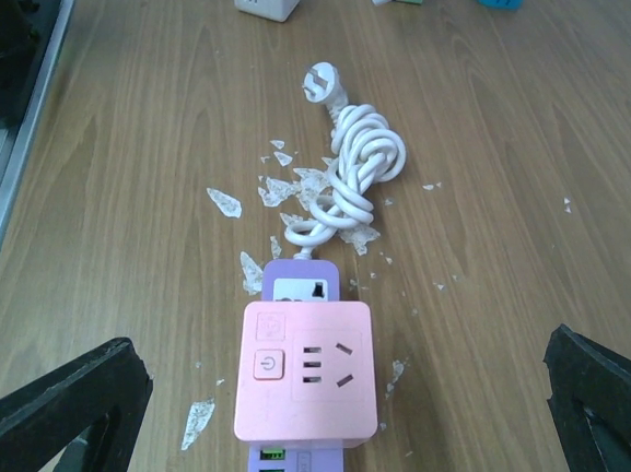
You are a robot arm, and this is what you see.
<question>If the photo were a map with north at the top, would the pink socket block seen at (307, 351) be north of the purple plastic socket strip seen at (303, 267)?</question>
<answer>no</answer>
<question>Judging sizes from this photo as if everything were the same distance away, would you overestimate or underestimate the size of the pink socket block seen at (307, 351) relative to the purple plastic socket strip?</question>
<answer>overestimate</answer>
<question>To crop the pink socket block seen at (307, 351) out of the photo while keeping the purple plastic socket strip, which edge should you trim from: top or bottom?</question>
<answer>bottom</answer>
